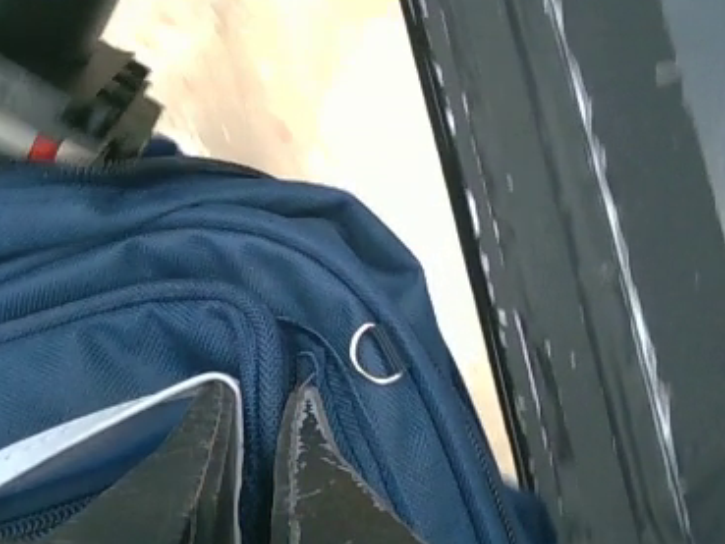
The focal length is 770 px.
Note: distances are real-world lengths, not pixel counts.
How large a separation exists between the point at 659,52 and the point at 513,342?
153 mm

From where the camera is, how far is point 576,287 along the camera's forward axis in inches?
13.96

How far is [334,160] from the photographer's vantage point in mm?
356

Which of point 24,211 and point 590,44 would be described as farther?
point 590,44

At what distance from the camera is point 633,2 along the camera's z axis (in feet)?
1.21

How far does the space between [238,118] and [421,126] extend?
0.09 m

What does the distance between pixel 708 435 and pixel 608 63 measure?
175 mm

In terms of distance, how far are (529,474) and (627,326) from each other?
8.0 centimetres

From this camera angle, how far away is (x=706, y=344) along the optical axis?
0.35 meters

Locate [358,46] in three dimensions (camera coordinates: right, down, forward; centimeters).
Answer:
(-0.2, -10.7, 36.3)

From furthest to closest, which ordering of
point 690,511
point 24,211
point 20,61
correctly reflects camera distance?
point 690,511, point 24,211, point 20,61

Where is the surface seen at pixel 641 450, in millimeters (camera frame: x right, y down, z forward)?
(123, 79, 348)

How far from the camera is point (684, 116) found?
0.36 metres

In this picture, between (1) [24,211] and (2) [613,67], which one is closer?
(1) [24,211]

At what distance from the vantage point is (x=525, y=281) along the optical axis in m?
0.35

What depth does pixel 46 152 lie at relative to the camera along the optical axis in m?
0.16

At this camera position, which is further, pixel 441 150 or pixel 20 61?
pixel 441 150

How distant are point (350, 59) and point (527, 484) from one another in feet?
0.69

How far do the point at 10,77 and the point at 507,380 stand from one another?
25.4 cm

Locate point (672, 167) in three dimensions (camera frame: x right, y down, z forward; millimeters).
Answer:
(142, -48, 362)

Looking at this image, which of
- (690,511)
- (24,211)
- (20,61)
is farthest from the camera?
(690,511)

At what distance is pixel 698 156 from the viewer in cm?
36.3

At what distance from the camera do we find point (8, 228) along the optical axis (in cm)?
20.3
